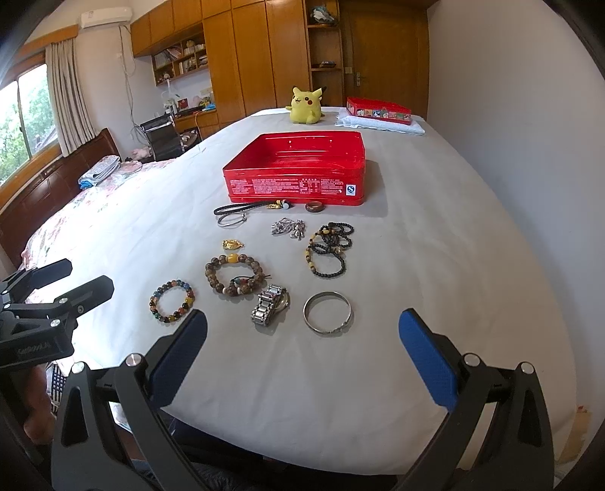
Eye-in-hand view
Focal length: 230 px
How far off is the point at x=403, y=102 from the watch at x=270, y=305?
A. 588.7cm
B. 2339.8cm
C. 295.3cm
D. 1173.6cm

C.

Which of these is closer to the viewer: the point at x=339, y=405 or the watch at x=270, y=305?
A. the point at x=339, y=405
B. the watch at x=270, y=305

A.

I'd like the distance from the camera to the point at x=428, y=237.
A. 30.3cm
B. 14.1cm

A.

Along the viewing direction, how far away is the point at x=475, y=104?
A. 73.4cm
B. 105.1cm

B.

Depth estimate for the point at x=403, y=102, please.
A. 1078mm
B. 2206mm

B.

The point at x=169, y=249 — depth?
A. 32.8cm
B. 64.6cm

A.

